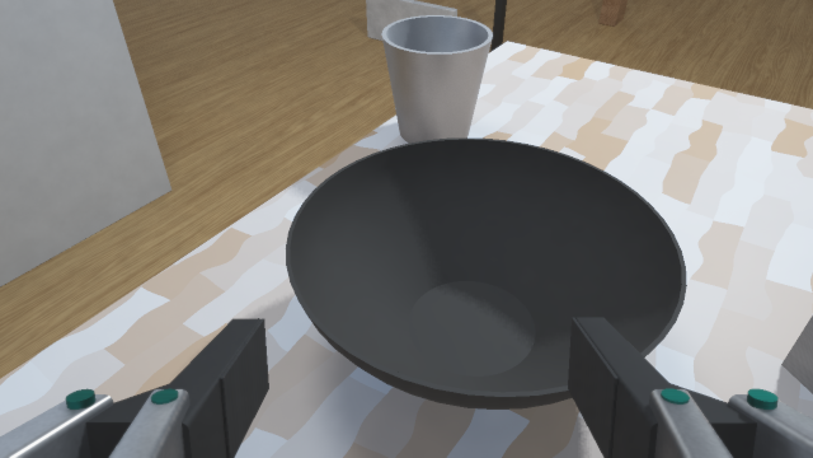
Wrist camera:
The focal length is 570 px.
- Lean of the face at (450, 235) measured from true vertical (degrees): 49
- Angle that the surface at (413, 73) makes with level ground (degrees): 81
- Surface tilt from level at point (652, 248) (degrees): 63
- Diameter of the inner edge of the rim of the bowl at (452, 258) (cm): 16
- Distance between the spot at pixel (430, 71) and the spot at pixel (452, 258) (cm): 13
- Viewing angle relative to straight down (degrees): 52
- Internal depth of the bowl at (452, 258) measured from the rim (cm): 6
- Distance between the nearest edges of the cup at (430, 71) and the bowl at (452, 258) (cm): 8
